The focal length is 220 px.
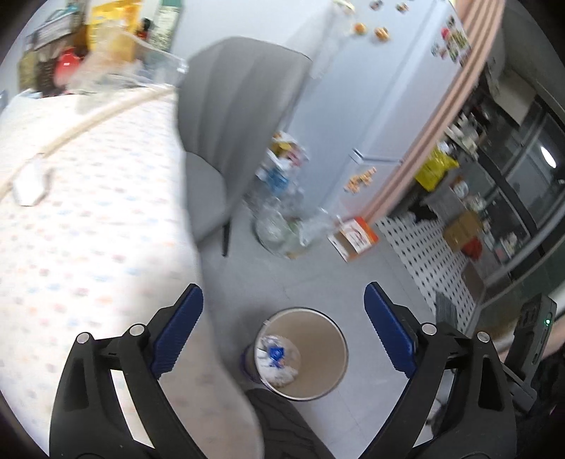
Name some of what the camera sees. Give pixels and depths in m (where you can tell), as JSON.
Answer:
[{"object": "dotted cloth", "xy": [88, 230]}, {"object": "white fridge", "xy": [371, 88], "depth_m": 0.703}, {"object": "blue wrapper", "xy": [277, 357], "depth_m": 0.591}, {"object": "round trash bin", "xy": [328, 350], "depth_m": 0.528}]

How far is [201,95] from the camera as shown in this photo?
0.610m

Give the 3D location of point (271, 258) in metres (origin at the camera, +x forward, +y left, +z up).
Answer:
(1.090, 0.055, -0.165)

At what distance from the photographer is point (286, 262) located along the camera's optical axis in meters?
1.107

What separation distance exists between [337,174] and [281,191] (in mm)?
277

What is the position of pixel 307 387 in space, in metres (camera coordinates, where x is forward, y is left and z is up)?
(0.473, -0.069, -0.440)

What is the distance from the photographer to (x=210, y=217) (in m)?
0.581

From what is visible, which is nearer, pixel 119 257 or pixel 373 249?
pixel 119 257

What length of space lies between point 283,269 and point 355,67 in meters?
1.017

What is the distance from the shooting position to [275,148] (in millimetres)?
1113

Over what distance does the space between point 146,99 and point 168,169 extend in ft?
0.848

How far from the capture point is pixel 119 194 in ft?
0.608

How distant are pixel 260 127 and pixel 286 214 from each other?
62.3 cm

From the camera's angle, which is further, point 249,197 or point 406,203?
point 406,203

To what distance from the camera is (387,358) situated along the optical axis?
2.959ft

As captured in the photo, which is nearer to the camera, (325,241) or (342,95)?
(342,95)

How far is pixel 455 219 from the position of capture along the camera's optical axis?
82.78 inches

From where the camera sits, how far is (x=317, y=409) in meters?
0.661
